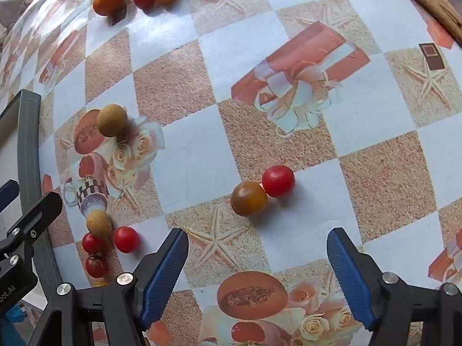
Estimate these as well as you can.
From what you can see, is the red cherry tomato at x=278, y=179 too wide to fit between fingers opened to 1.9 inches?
No.
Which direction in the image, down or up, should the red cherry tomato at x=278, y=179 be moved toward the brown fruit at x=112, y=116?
up
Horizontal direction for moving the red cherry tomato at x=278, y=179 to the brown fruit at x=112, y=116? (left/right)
left
